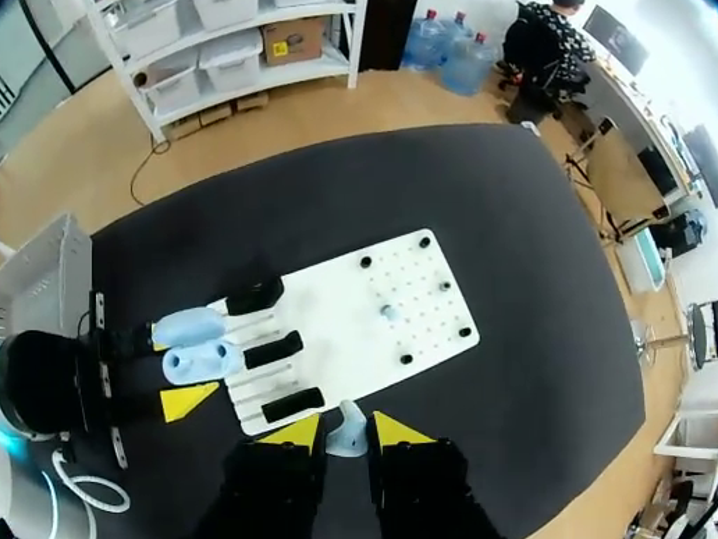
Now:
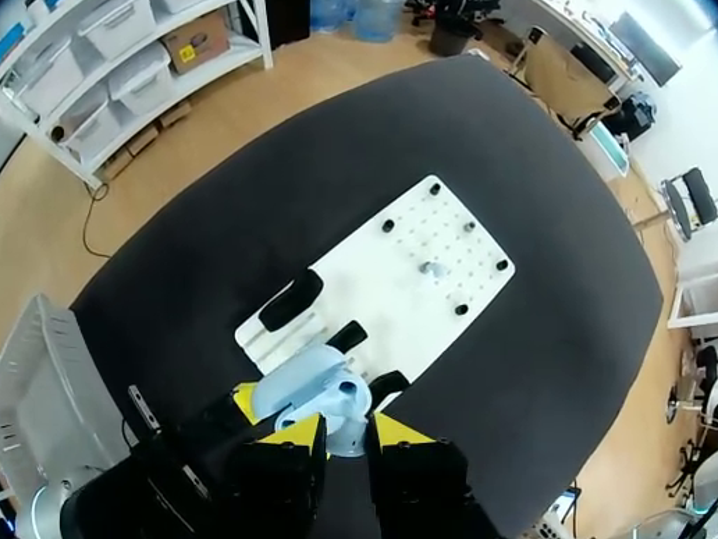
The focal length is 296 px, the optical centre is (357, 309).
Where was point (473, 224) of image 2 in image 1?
[449, 286]
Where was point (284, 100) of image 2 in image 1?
[353, 123]
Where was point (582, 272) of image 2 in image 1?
[555, 365]
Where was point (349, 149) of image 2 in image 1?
[362, 185]
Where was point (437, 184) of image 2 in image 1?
[428, 239]
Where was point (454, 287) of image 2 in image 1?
[407, 336]
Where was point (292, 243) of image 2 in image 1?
[282, 250]
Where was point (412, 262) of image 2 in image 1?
[376, 301]
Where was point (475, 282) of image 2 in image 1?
[430, 338]
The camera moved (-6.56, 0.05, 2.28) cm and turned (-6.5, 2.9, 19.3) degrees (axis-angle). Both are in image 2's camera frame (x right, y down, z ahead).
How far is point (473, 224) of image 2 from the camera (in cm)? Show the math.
Match in image 1: (449, 286)
Lens distortion: too large to triangulate
Depth by eye ≈ 31.5 cm
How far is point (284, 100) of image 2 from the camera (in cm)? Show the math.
Match in image 1: (353, 123)
Lens distortion: too large to triangulate
Depth by eye ≈ 115.9 cm
